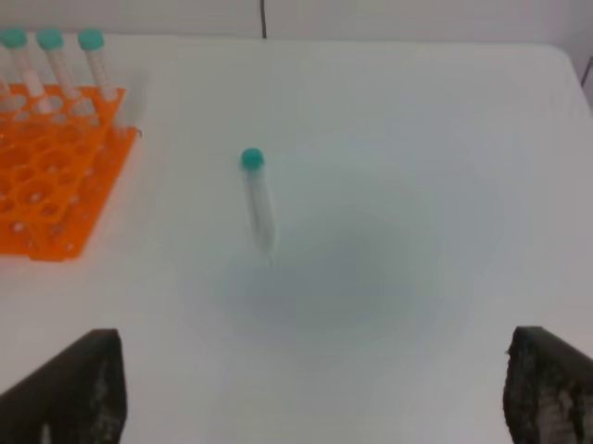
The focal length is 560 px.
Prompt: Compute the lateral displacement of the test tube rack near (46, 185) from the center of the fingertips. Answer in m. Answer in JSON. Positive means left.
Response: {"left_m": 0.193}

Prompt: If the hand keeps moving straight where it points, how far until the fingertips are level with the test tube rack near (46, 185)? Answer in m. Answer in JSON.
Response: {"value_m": 0.338}

